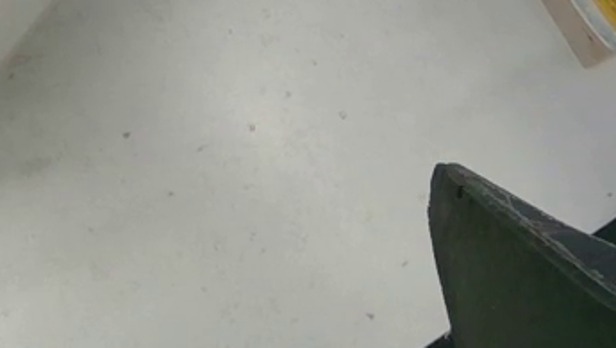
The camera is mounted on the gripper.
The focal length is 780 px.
- What's the z-distance of pixel (263, 188) from the camera? A rough figure will do.
- 56 cm
- From pixel (449, 113), how far is pixel (231, 31)? A rough figure will do.
- 20 cm
- For my depth test, please say which of pixel (595, 66) and pixel (100, 218) is the farther object.
- pixel (595, 66)
- what is distance of pixel (431, 75) to the camera
A rough figure will do.
- 66 cm
